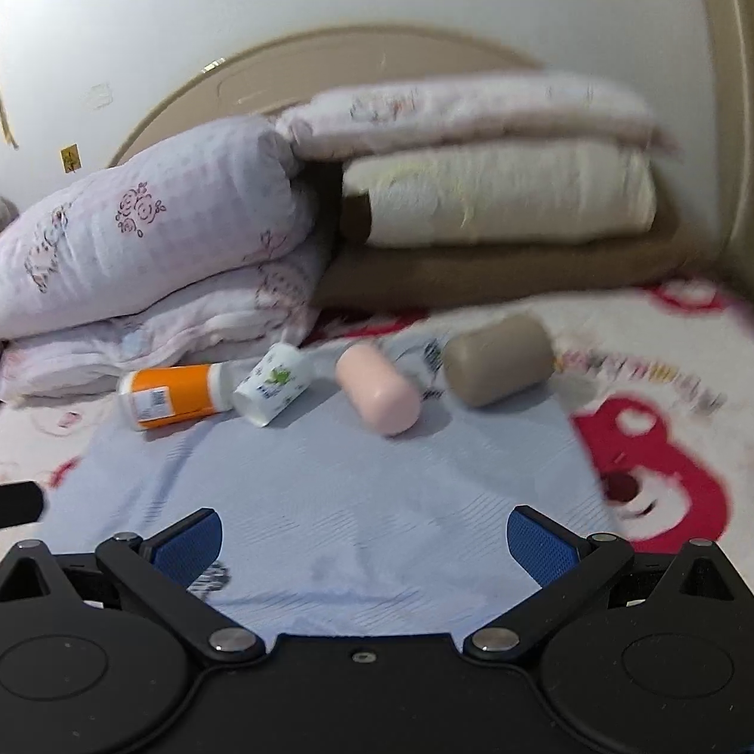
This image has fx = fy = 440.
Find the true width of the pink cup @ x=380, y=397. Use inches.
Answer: 2.3
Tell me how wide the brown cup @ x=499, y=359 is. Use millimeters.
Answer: 76
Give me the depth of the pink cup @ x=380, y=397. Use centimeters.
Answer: 42.8
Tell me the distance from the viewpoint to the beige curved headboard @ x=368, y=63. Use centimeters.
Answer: 77.4
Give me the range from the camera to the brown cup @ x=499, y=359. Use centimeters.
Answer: 42.1
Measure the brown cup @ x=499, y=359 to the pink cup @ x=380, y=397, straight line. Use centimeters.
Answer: 12.4
